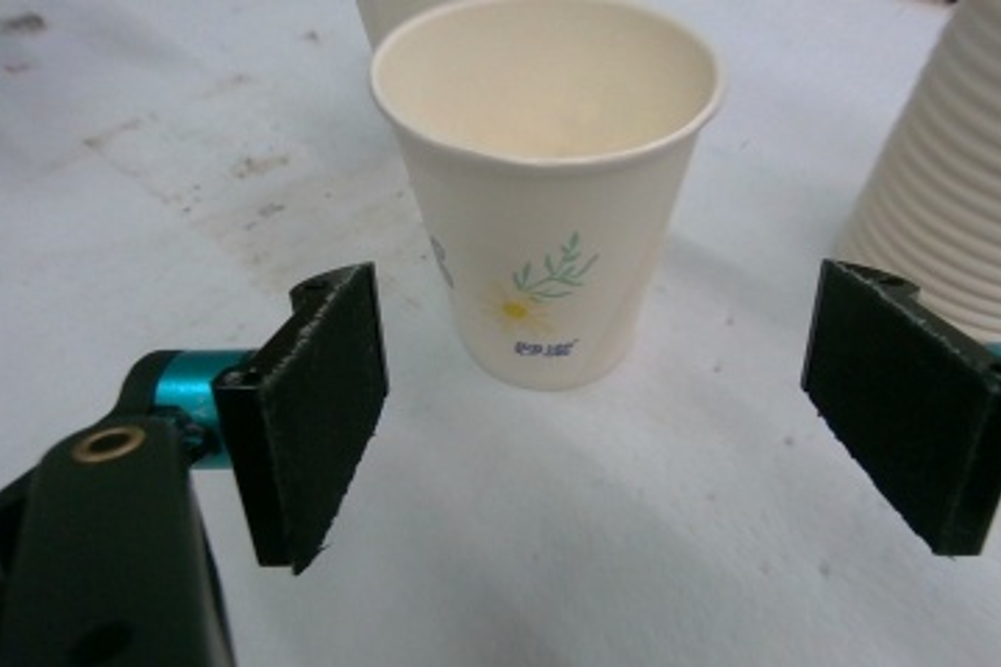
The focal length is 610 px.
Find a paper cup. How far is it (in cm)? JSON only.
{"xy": [549, 95], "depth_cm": 15.5}
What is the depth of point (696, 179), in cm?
23.1
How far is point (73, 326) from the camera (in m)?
0.182
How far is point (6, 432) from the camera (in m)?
0.158
